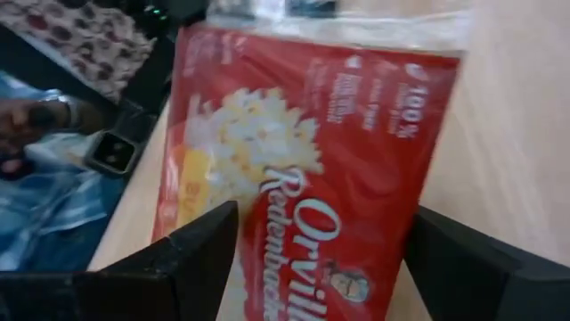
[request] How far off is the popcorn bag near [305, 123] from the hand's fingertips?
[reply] around 3.5 centimeters
